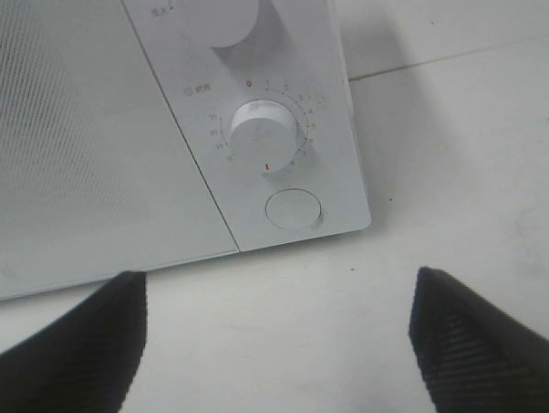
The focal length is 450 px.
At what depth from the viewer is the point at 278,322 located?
0.941 ft

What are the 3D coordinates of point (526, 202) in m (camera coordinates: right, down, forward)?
(0.165, -0.003, 0.300)

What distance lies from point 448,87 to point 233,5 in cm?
29.7

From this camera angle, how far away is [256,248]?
1.029ft

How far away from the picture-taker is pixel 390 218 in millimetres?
323

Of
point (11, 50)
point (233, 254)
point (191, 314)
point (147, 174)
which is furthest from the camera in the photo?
point (233, 254)

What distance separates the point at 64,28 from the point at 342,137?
0.151 m

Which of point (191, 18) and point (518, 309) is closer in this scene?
point (191, 18)

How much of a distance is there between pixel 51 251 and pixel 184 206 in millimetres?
106

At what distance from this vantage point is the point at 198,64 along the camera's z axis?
0.228m

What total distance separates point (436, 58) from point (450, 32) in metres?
0.060

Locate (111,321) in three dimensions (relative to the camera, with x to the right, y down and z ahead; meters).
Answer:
(-0.034, 0.024, 0.097)

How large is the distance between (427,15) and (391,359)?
46.2 cm

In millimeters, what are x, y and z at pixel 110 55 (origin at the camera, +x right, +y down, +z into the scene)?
(-82, -76, 227)

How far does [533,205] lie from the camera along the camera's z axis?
0.297 meters

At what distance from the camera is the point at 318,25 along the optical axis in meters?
0.213

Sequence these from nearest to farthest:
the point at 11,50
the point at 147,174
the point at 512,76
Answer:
the point at 11,50, the point at 147,174, the point at 512,76

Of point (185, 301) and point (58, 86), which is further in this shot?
point (185, 301)

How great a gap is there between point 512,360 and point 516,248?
226 millimetres

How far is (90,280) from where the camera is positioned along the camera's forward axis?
1.123 feet

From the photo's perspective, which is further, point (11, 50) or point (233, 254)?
point (233, 254)

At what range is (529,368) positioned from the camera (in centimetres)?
7.4

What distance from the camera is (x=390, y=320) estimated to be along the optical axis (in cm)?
26.6
